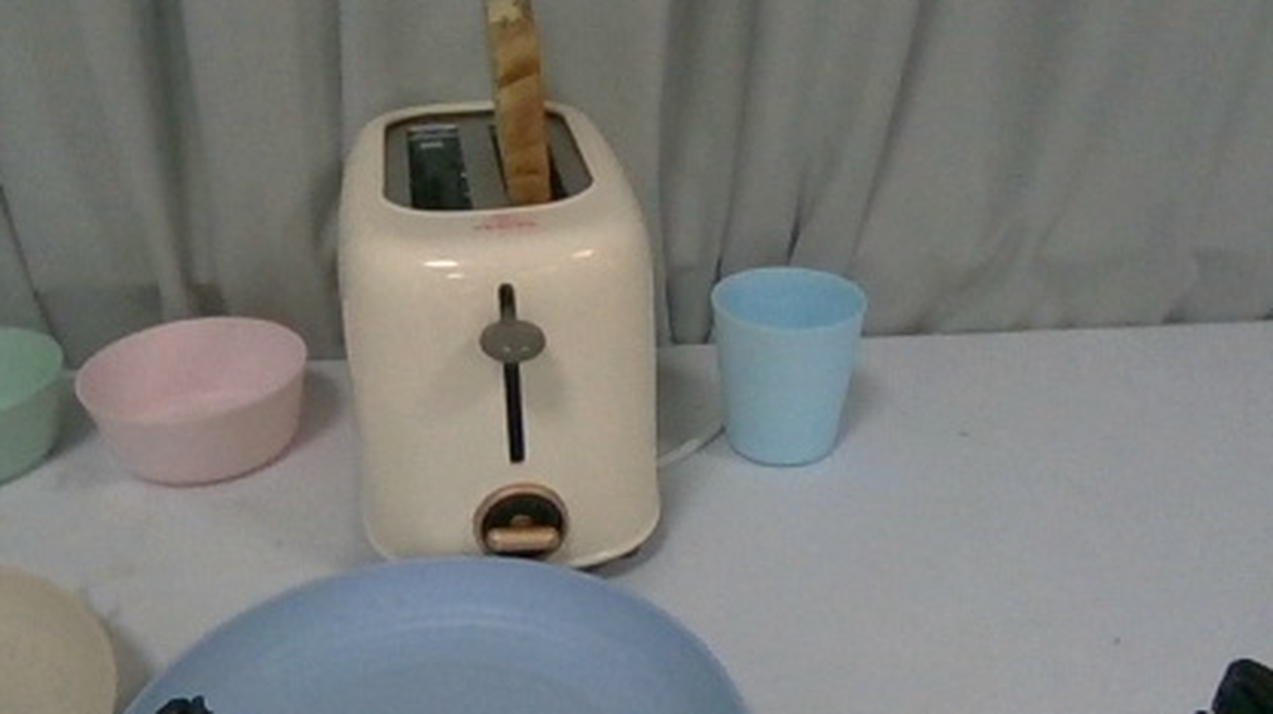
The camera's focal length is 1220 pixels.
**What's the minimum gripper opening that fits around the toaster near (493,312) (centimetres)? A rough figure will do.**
12 centimetres

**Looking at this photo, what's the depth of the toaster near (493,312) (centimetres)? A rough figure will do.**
47 centimetres

